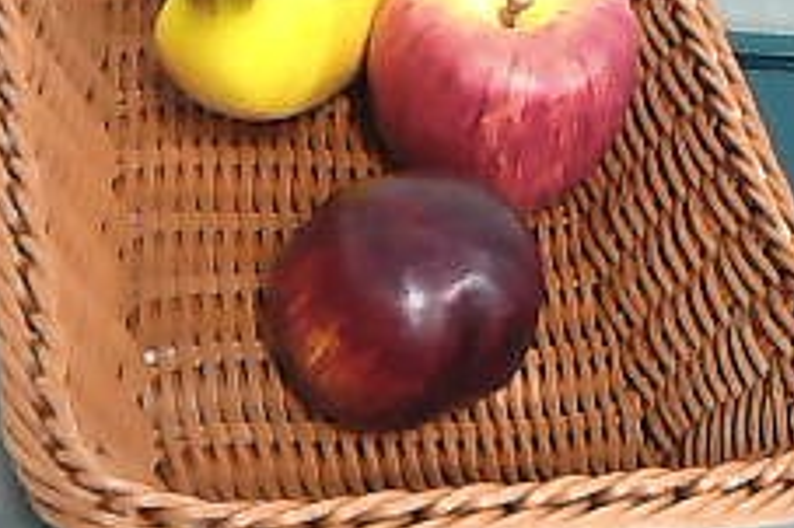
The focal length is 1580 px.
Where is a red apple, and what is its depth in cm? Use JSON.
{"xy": [501, 64], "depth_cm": 38.7}
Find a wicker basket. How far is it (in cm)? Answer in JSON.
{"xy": [687, 396], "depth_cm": 41.1}
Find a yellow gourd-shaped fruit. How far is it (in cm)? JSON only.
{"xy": [267, 19], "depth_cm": 37.3}
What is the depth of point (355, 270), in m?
0.35
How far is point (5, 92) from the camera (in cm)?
35.0
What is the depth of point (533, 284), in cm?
36.7
